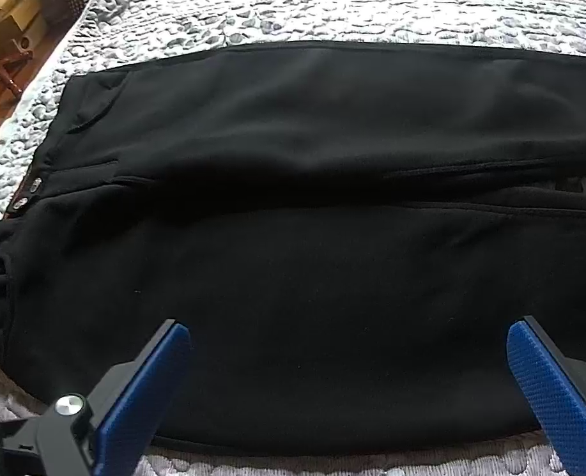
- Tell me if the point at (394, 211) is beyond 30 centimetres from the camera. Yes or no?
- no
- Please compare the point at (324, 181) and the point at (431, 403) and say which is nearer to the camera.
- The point at (431, 403) is in front.
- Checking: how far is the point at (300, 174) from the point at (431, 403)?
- It's about 16.5 centimetres.
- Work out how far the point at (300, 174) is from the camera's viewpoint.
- Roughly 25.8 centimetres from the viewpoint.
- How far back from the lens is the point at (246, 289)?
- 23.8 centimetres or so.
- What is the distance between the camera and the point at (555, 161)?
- 22.8 centimetres or so.
